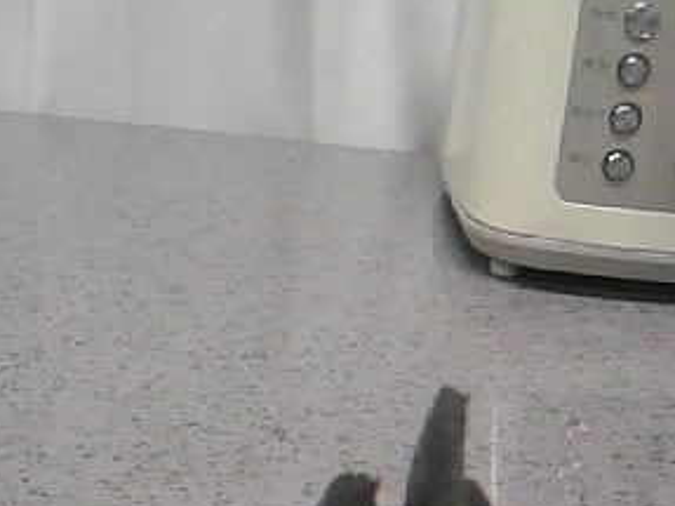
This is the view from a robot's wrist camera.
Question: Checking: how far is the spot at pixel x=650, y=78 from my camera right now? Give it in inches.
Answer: 19.0 in

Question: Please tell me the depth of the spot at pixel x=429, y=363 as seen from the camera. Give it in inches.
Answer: 17.1 in

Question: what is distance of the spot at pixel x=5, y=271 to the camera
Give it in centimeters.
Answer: 49.5 cm

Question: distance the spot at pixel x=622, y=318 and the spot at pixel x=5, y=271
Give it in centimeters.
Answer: 26.4 cm

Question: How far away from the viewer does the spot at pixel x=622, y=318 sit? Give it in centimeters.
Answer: 49.8 cm

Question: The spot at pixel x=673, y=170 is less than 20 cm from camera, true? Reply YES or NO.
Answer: NO

